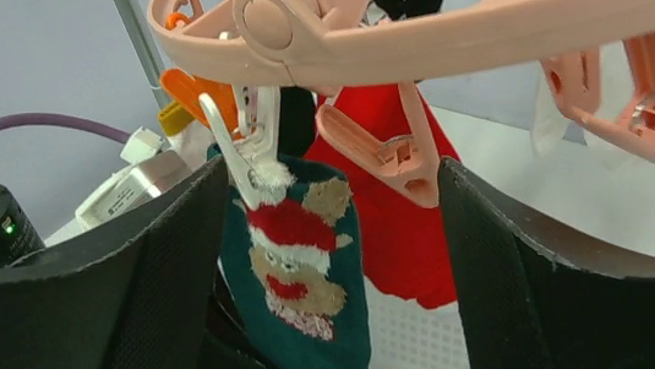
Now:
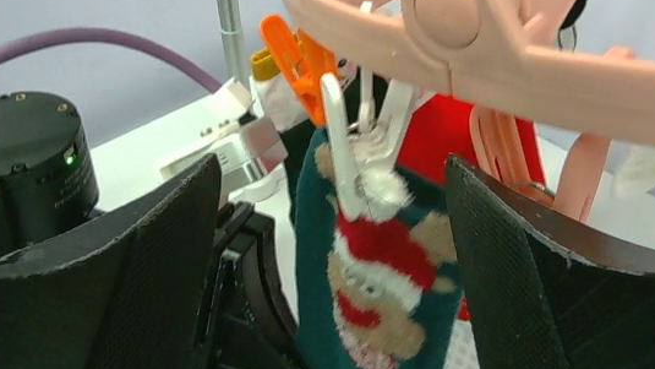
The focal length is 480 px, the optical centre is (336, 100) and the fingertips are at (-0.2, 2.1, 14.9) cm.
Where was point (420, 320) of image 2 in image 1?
[335, 279]
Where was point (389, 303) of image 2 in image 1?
[308, 272]
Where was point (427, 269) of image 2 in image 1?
[327, 231]
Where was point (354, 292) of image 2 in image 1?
[278, 271]
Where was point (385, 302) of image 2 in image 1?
[304, 272]
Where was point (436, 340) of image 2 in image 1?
[353, 290]
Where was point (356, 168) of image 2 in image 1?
[246, 164]
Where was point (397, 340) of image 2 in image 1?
[323, 301]
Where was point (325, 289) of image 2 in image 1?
[255, 285]
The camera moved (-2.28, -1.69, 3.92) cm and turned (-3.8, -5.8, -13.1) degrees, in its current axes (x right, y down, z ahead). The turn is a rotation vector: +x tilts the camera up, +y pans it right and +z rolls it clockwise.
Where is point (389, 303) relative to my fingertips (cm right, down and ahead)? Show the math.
In image 1: (308, 272)
Lens distortion: small
Corrected for the turn = (308, 272) rotated by (3.8, 5.8, 13.1) degrees = (323, 231)
Shift in y = 231 - 303 = -72 px
Pixels from centre = 231 - 100 = 131 px
Depth = (focal length · move down - pixels from centre · move ahead) / shift = (480 · (-1.69) - 131 · 3.92) / (-72) = (-811.2 - 513.52) / (-72) = -1324.72 / (-72) = 18.4 cm
Right of the camera = (x - centre x) · depth / focal length = (389 - 336) · 18.4 / 480 = 2.0 cm
Down from the camera = (y - centre y) · depth / focal length = (303 - 100) · 18.4 / 480 = 7.8 cm
Offset = (right, down, depth) - fingertips = (2.0, 7.8, 18.4) - (-0.2, 2.1, 14.9) = (2.2, 5.7, 3.5) cm
Between the fingers? no
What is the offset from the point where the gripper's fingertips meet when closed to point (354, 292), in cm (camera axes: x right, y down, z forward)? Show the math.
In image 1: (278, 271)
Lens distortion: small
Corrected for the turn = (278, 271) rotated by (3.8, 5.8, 13.1) degrees = (295, 223)
Shift in y = 223 - 292 = -69 px
Pixels from centre = 223 - 100 = 123 px
Depth = (focal length · move down - pixels from centre · move ahead) / shift = (480 · (-1.69) - 123 · 3.92) / (-69) = (-811.2 - 482.16) / (-69) = -1293.36 / (-69) = 18.7 cm
Right of the camera = (x - centre x) · depth / focal length = (354 - 336) · 18.7 / 480 = 0.7 cm
Down from the camera = (y - centre y) · depth / focal length = (292 - 100) · 18.7 / 480 = 7.5 cm
Offset = (right, down, depth) - fingertips = (0.7, 7.5, 18.7) - (-0.2, 2.1, 14.9) = (0.9, 5.4, 3.8) cm
Between the fingers? no
